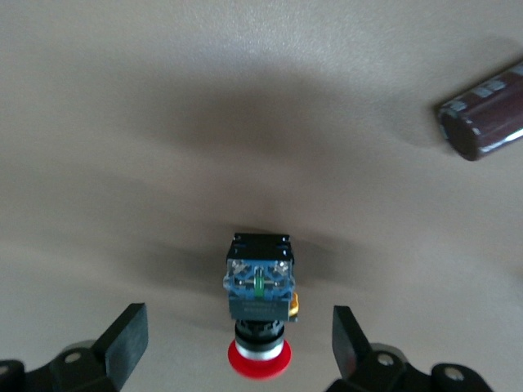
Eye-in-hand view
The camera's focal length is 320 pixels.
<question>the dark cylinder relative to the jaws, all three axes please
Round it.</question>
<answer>You'd move 10 cm right, 10 cm up and 2 cm back.</answer>
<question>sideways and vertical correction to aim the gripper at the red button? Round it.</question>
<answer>Shift 1 cm right and 0 cm down.</answer>
